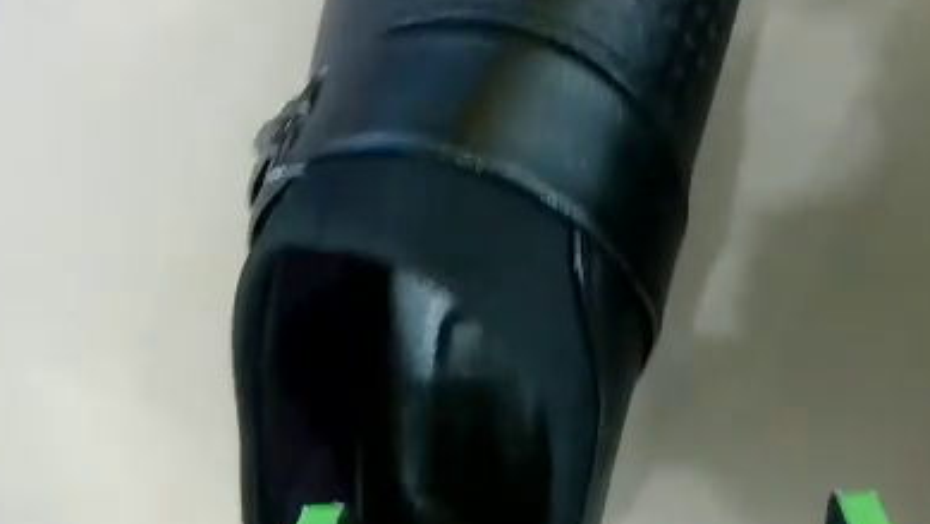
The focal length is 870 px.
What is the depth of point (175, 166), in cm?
23.4
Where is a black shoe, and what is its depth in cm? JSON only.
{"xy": [474, 180], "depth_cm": 12.0}
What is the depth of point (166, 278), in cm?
24.4
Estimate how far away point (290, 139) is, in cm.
13.5
